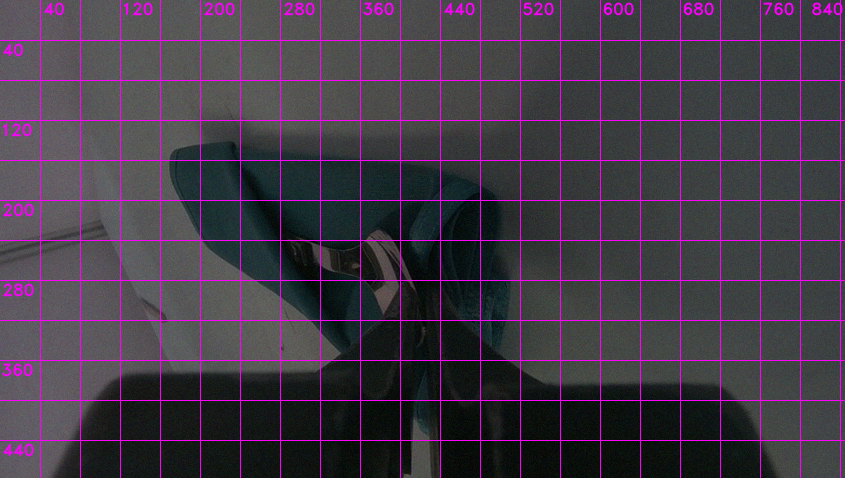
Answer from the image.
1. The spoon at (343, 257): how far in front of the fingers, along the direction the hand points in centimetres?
3.0
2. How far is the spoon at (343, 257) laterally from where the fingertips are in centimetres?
3.4 to the left
